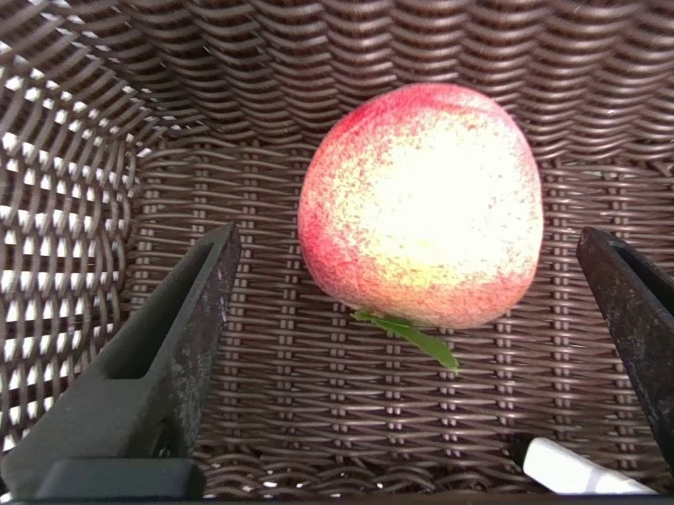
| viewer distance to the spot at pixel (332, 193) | 120 mm |
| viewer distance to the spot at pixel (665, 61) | 121 mm |
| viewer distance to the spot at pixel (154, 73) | 163 mm |
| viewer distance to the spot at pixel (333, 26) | 127 mm |
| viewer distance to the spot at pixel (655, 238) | 167 mm |
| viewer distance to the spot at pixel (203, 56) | 149 mm |
